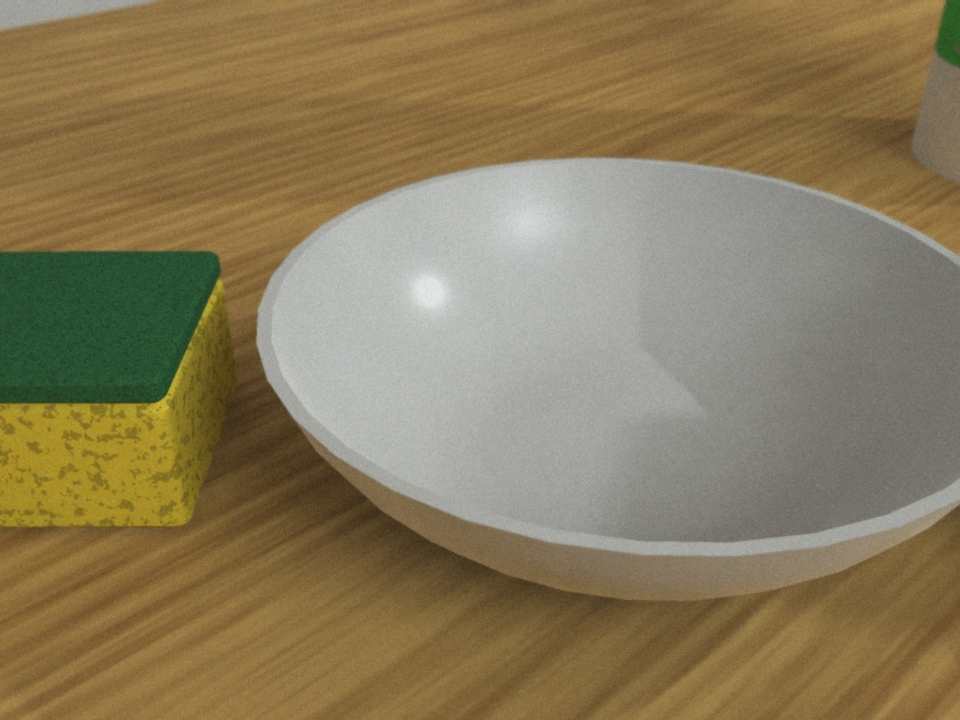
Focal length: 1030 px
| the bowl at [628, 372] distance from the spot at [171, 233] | 171 mm |
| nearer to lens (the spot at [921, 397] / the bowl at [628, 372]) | The spot at [921, 397] |
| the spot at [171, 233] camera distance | 350 mm |
